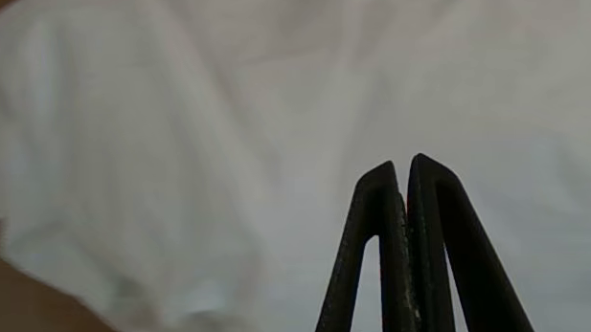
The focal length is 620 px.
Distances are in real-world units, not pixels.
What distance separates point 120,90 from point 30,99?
8.2cm

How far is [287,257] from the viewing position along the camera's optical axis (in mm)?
414

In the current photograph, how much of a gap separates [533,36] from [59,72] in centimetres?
40.4

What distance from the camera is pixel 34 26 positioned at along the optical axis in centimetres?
53.4

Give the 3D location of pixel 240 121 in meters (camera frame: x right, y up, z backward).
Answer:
(-0.038, 0.032, -0.462)

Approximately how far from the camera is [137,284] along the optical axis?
47.0cm

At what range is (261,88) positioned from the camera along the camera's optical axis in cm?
48.9

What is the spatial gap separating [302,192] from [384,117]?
10.2 cm

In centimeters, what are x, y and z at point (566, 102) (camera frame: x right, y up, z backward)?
(22.1, 5.2, -49.2)

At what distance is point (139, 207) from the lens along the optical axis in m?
0.454

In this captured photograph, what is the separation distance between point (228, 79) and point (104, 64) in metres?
0.095

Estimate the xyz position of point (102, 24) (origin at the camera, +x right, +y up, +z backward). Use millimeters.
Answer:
(-154, 113, -523)

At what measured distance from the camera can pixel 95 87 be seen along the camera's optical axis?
19.42 inches

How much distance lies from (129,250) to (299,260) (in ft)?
0.428

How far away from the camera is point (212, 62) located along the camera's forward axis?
1.668ft

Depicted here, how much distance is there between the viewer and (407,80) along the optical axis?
1.676ft

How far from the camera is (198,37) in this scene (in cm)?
53.2

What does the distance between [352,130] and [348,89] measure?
40 millimetres
